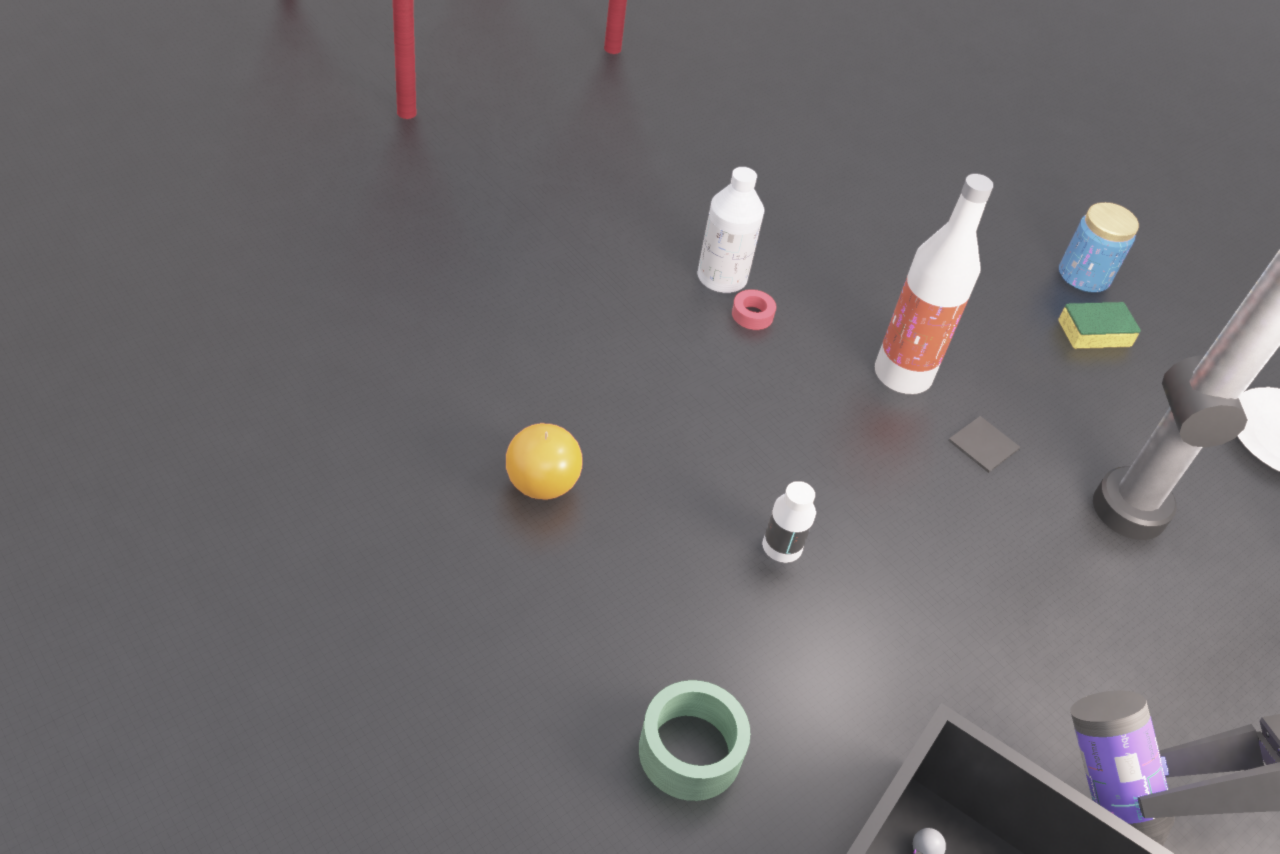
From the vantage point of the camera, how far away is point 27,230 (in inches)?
60.82

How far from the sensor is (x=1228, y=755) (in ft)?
3.686

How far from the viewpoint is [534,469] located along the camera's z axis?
1.302 metres

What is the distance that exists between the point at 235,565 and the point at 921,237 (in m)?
1.042

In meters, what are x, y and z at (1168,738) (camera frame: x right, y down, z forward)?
(0.541, 0.319, 1.246)

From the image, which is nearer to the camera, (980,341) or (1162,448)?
(1162,448)

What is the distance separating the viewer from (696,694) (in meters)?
1.169

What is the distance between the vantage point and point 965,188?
1334 mm

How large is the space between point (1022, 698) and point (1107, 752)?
17.9 centimetres

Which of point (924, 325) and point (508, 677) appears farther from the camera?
point (924, 325)

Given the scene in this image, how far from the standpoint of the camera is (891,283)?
1.670 meters

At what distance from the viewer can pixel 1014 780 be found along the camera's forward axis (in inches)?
42.79

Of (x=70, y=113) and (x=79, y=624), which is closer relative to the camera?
(x=79, y=624)

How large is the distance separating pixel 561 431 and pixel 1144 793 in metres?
0.671

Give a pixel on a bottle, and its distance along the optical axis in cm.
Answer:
(790,523), 128.8 cm

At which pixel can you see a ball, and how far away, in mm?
[929, 841], 1110 mm

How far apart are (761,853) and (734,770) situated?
78mm

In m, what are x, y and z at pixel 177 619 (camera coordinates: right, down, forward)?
(-0.459, 0.191, 1.207)

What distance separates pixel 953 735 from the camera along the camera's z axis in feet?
3.616
